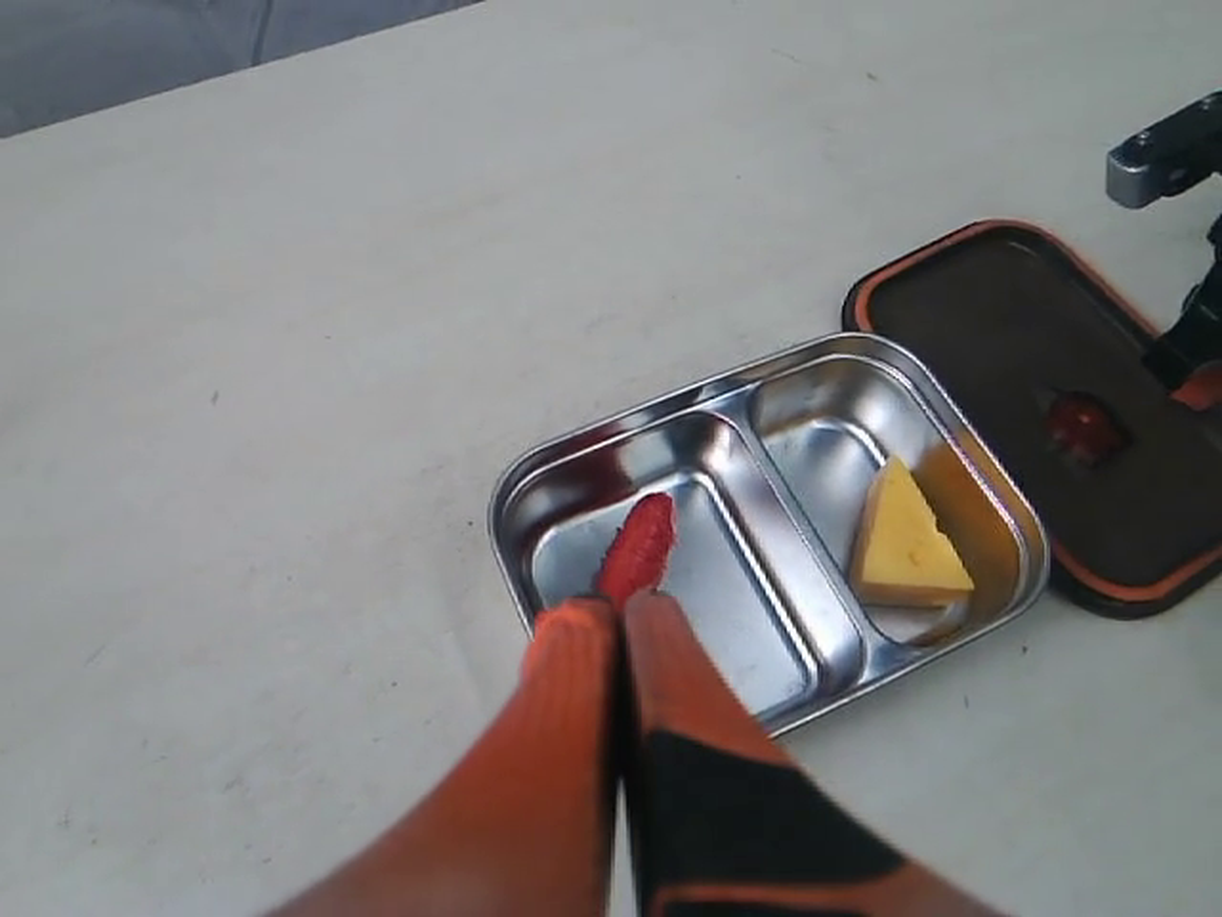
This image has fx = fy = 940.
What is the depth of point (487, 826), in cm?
6.9
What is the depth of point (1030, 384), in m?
0.511
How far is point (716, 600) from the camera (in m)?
0.444
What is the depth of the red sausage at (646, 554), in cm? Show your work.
Actual size: about 2.5 cm
Opposite edges: (616, 539), (665, 563)
Apparent size = sqrt((665 - 616)^2 + (563 - 539)^2) = 55 px
Depth = focal length * actual size / apparent size = 940 * 2.5 / 55 = 42.7 cm
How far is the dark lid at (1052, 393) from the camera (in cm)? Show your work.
Actual size: about 22.4 cm
Opposite edges: (931, 245), (1205, 581)
Apparent size = sqrt((1205 - 931)^2 + (581 - 245)^2) = 434 px
Depth = focal length * actual size / apparent size = 940 * 22.4 / 434 = 48.5 cm
